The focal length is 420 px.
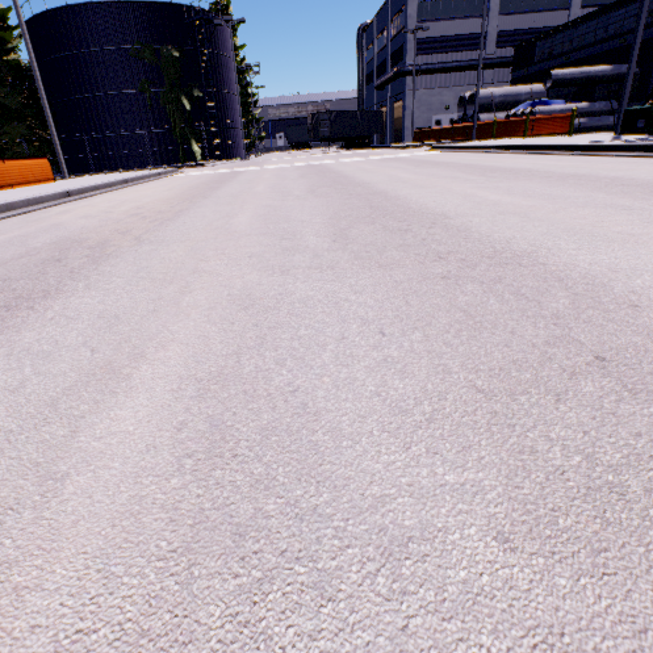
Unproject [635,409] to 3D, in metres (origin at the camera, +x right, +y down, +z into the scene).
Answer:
(1.06, 0.29, 1.53)

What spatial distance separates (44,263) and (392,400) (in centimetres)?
430

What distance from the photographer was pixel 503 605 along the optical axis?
911 millimetres

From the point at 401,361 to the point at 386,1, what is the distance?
60.4 metres

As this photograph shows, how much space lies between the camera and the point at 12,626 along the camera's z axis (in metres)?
0.87

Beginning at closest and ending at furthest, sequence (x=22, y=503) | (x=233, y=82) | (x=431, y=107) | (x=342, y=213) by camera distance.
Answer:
1. (x=22, y=503)
2. (x=342, y=213)
3. (x=233, y=82)
4. (x=431, y=107)

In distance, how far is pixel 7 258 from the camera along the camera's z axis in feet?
15.3

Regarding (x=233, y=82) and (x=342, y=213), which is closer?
(x=342, y=213)

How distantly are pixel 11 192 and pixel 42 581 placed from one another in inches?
657

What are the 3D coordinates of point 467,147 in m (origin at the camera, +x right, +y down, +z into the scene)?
(6.75, -8.66, 21.25)

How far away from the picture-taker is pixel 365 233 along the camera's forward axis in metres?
4.64

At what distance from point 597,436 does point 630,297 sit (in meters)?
1.46

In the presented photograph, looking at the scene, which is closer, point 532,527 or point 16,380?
point 532,527

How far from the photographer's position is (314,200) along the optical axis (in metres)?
7.66

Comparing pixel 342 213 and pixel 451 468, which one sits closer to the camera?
pixel 451 468

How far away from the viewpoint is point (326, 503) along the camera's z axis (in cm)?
118

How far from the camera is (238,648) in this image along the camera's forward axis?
83 cm

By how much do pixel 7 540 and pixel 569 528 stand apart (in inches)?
58.4

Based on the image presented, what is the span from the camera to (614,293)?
2.57m

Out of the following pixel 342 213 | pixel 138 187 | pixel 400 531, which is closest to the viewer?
pixel 400 531

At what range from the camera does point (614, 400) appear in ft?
5.22

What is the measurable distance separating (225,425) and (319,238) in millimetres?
3292

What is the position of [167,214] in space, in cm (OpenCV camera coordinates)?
(-281, -196, 726)
